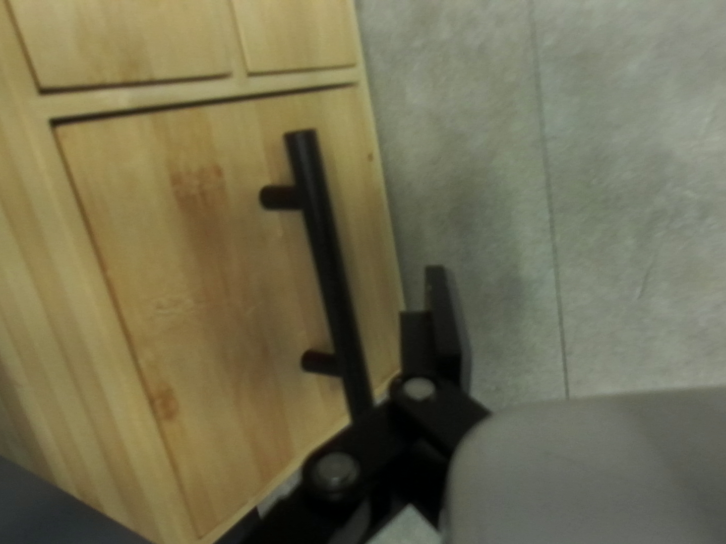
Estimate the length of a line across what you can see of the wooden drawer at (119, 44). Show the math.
Real size: about 6.5 cm
Edge pixels: (24, 44), (224, 44)
Apparent size = 224 - 24 = 200 px
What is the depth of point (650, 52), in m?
0.203
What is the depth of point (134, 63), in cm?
16.7
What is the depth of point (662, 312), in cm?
23.4
